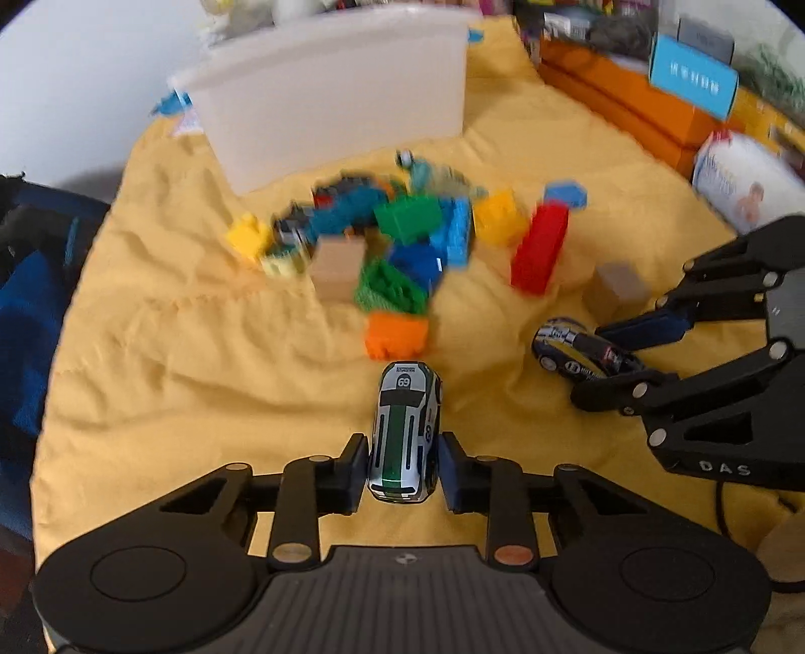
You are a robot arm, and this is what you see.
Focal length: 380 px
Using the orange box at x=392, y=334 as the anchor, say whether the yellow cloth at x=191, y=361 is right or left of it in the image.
left
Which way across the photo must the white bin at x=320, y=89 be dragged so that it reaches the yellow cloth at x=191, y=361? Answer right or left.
left
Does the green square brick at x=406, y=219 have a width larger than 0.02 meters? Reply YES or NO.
YES.
